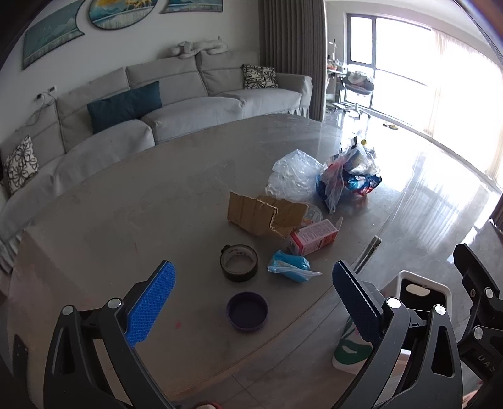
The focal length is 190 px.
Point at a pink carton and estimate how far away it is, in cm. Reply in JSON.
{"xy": [314, 241], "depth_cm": 24.4}
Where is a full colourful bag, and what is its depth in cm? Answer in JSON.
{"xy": [349, 176], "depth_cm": 30.9}
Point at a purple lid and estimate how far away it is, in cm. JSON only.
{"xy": [247, 310], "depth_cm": 20.3}
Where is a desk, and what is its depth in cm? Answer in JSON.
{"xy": [126, 204], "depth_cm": 36.4}
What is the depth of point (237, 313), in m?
0.202
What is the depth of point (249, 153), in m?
0.506
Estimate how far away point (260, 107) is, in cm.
149.4
